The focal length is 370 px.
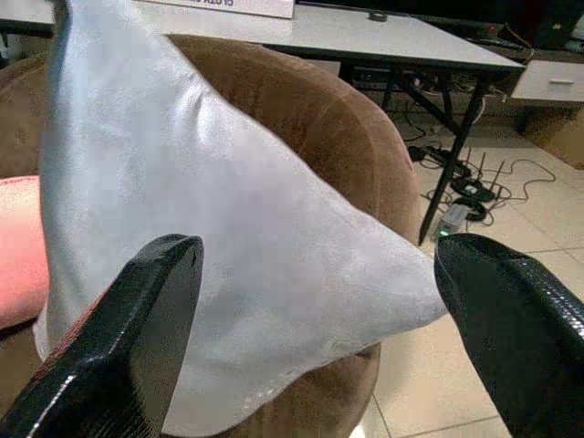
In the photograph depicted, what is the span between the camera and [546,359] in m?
0.065

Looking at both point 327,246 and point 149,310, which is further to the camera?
point 327,246

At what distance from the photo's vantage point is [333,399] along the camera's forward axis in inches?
22.34

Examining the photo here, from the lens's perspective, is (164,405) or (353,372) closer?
(164,405)

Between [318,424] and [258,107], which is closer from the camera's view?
[318,424]

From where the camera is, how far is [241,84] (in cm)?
74.3

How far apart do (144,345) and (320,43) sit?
3.280 feet

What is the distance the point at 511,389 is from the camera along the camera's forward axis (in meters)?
0.076

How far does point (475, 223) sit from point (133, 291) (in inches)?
67.78

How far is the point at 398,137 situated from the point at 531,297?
24.28 inches

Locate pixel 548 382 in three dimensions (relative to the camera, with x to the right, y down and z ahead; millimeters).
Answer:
(45, 29, 65)

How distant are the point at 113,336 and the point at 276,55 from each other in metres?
0.793

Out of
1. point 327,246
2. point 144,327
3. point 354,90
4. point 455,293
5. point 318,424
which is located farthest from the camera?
point 354,90

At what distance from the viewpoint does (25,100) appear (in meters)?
0.683

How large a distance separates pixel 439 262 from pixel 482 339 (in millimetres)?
24

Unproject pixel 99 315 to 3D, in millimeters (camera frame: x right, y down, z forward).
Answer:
(-32, 17, 63)

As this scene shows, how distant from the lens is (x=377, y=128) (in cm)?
64.1

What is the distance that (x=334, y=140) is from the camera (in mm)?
648

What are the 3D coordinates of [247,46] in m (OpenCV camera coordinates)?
(-0.090, -0.360, 0.782)

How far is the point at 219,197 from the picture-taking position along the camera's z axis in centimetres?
22.1

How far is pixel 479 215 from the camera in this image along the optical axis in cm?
160.3

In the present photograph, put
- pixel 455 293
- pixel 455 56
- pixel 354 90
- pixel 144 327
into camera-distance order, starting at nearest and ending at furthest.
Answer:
pixel 144 327 < pixel 455 293 < pixel 354 90 < pixel 455 56

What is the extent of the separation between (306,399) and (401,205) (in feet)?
1.048
